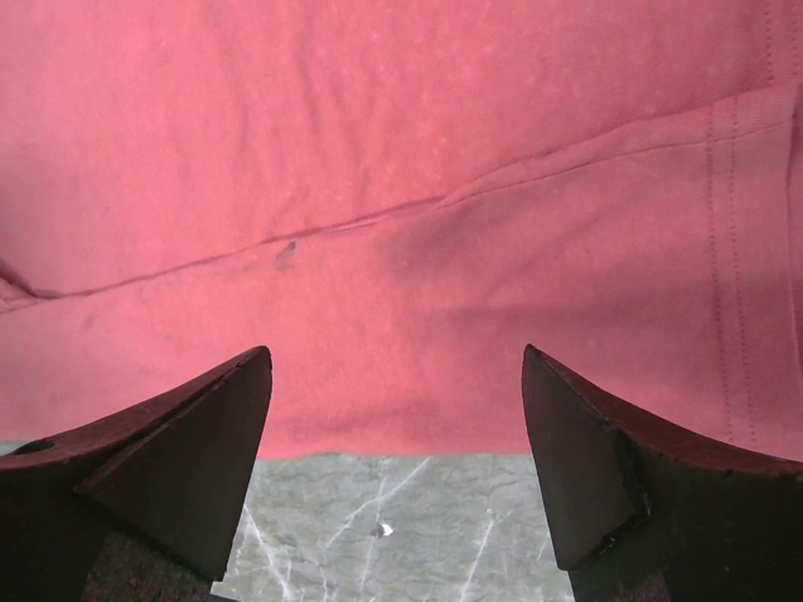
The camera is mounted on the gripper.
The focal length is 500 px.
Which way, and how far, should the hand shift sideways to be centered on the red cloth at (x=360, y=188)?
Left: 1.6 centimetres
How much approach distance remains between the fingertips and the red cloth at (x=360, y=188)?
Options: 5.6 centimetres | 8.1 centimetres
8.1 centimetres
